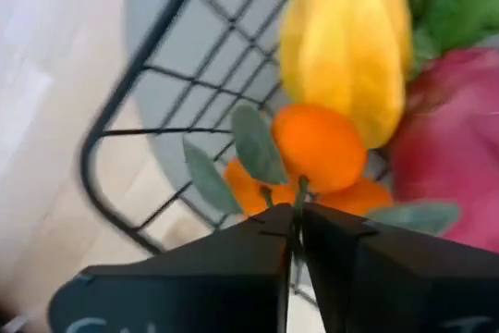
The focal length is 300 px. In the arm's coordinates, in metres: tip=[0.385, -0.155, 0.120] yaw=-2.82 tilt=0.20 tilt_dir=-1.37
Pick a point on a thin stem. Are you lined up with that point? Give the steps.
Thin stem: at (266, 191)
Spot straight below the gripper: (286, 196)
Offset right in the picture ≈ -0.010 m
Offset up in the picture ≈ 0.002 m
Picture right, in the arm's axes = (cos(yaw), sin(yaw)) = (cos(-2.82), sin(-2.82)) = (-0.949, -0.316)
Picture up, in the arm's axes = (-sin(yaw), cos(yaw)) = (0.316, -0.949)
Move = offset right × picture right + offset up × picture up = -0.010 × (-0.949, -0.316) + 0.002 × (0.316, -0.949) = (0.010, 0.001) m
Goal = tip + move = (0.385, -0.155) + (0.010, 0.001) = (0.395, -0.154) m
Distance to move = √(0.010² + 0.001²) = 0.010 m
Lined up (within 0.02 m)? 0.010 < 0.02, so yes
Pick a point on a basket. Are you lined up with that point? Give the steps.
Basket: at (223, 75)
Spot straight below the gripper: (286, 196)
Offset right in the picture ≈ -0.040 m
Offset up in the picture ≈ 0.071 m
Picture right, in the arm's axes = (cos(yaw), sin(yaw)) = (cos(-2.82), sin(-2.82)) = (-0.949, -0.316)
Picture up, in the arm's axes = (-sin(yaw), cos(yaw)) = (0.316, -0.949)
Move = offset right × picture right + offset up × picture up = -0.040 × (-0.949, -0.316) + 0.071 × (0.316, -0.949) = (0.060, -0.055) m
Goal = tip + move = (0.385, -0.155) + (0.060, -0.055) = (0.445, -0.210) m
Distance to move = √(0.060² + (-0.055)²) = 0.081 m
Lined up (within 0.02 m)? 0.081 ≥ 0.02, so no
